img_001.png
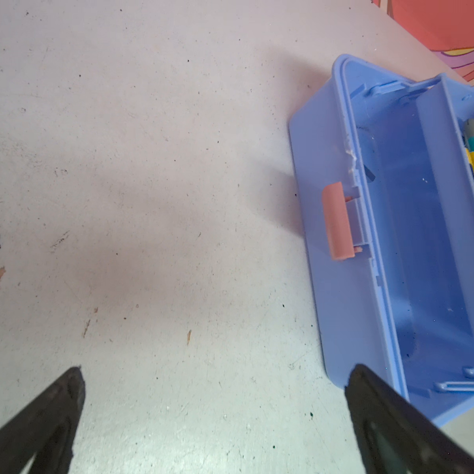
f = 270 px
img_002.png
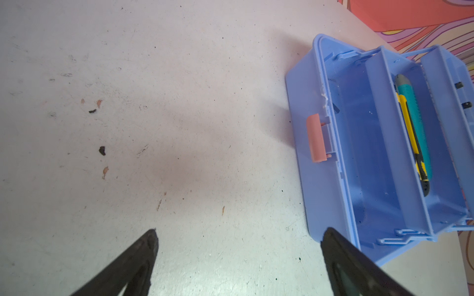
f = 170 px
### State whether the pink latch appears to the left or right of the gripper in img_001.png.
Right.

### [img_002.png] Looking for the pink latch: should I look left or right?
Right.

